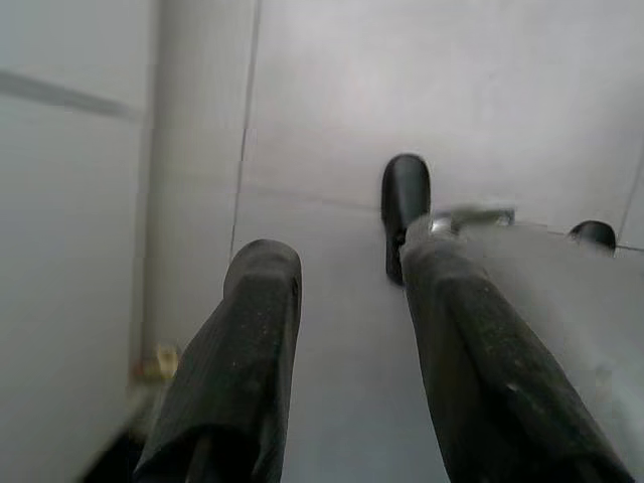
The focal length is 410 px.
**How far apart are the point at (373, 182) and the point at (360, 27) in real space, point to point?**
Best guess: 223 mm.

**How far is the point at (405, 264) away from the point at (461, 310)?**
Straight line: 29 mm.

**From the camera, how far is the point at (179, 376)?**
It's 62 mm away.

